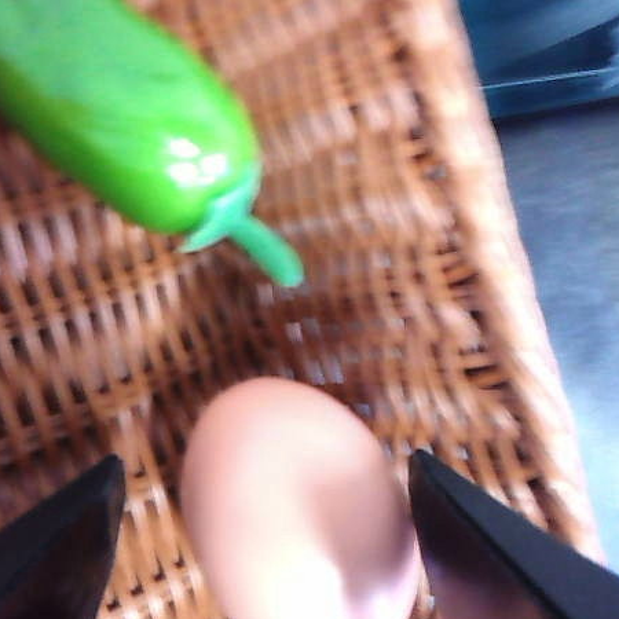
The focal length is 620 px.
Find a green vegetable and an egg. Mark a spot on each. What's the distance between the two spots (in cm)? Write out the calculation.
Green vegetable: pixel (95, 101), depth ≈ 10.2 cm
Egg: pixel (300, 517), depth ≈ 11.3 cm
Gap in the image plane ≈ 7.9 cm
Depth gap = 11.3 - 10.2 = 1.1 cm
Distance = √(gap in the image plane² + depth gap²) = √(7.9² + 1.1²) = 8.0 cm
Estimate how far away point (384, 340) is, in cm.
13.3
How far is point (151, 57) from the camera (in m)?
0.105
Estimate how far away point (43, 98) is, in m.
0.103
